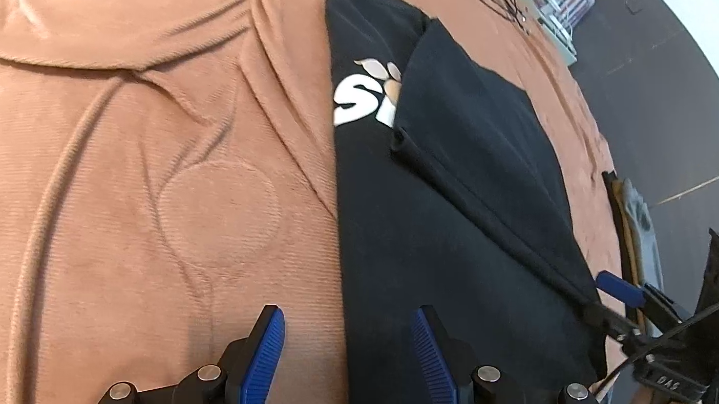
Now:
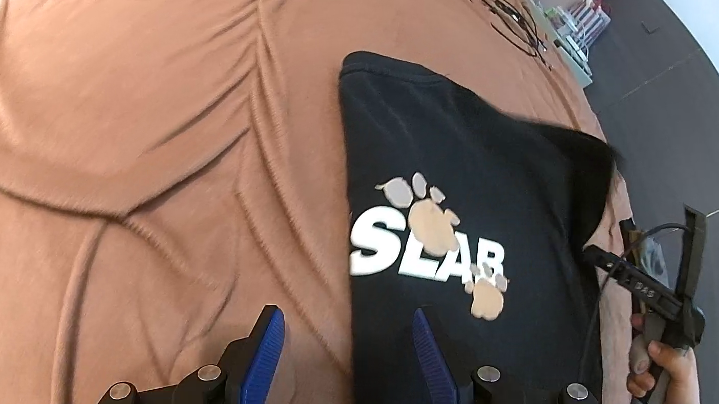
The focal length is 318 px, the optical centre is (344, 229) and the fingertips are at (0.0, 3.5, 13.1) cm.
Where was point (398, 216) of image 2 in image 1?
[376, 83]
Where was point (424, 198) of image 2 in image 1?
[398, 78]
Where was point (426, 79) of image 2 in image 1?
[400, 6]
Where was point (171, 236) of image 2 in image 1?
[180, 87]
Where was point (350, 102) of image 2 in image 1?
[334, 16]
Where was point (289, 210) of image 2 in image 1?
[282, 76]
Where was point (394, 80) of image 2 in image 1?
[372, 2]
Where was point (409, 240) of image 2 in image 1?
[384, 101]
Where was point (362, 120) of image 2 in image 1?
[345, 27]
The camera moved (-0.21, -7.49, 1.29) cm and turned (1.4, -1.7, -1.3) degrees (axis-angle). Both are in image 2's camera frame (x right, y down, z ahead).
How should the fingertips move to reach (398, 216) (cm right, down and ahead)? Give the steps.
In image 1: (376, 83)
Lens distortion: too large to triangulate
Depth by eye ≈ 16.0 cm
Right of the camera = (x − centre x) × depth / focal length = (398 − 344) × 16.0 / 318 = 2.7 cm
Down from the camera = (y − centre y) × depth / focal length = (216 − 229) × 16.0 / 318 = -0.7 cm
Offset = (right, down, depth) − fingertips = (2.7, -0.7, 16.0) − (0.0, 3.5, 13.1) = (2.7, -4.2, 2.9) cm
Would closing now pinch that exact spot? no
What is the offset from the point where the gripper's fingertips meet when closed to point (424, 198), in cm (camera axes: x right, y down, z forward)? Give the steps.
In image 1: (398, 78)
Lens distortion: too large to triangulate
Depth by eye ≈ 17.5 cm
Right of the camera = (x − centre x) × depth / focal length = (424 − 344) × 17.5 / 318 = 4.4 cm
Down from the camera = (y − centre y) × depth / focal length = (198 − 229) × 17.5 / 318 = -1.7 cm
Offset = (right, down, depth) − fingertips = (4.4, -1.7, 17.5) − (0.0, 3.5, 13.1) = (4.4, -5.2, 4.4) cm
Would closing now pinch that exact spot? no
